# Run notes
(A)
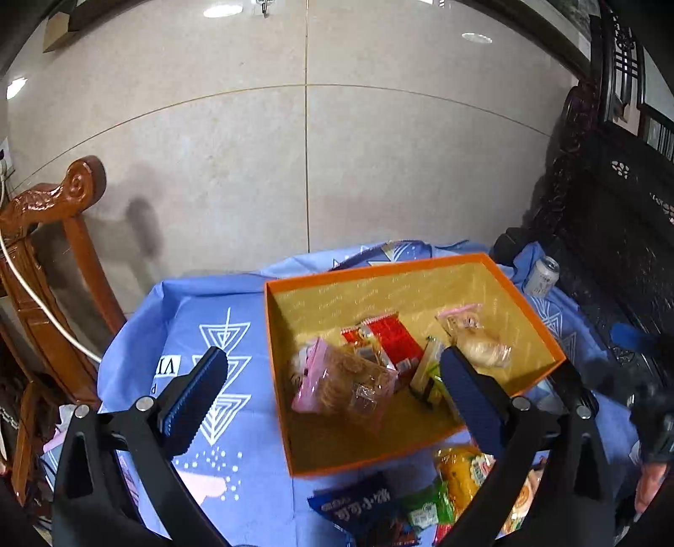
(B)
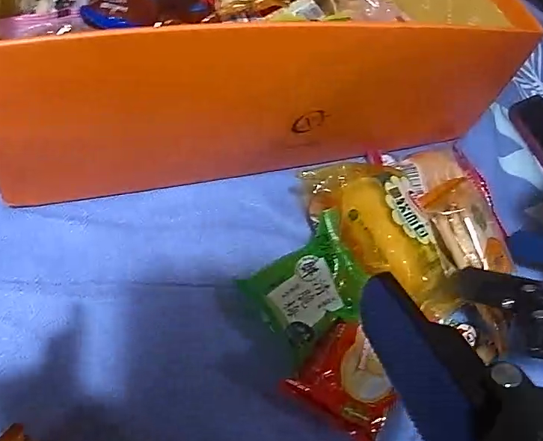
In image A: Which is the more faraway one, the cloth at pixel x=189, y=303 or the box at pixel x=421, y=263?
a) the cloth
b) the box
a) the cloth

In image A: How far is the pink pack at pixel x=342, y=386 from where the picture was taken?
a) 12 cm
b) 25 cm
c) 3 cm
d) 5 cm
b) 25 cm

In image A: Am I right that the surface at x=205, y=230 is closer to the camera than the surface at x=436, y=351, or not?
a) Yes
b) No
b) No

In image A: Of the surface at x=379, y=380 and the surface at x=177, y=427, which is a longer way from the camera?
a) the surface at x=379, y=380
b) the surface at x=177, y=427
a) the surface at x=379, y=380

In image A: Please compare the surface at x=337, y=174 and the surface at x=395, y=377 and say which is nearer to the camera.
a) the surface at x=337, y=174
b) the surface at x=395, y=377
b) the surface at x=395, y=377

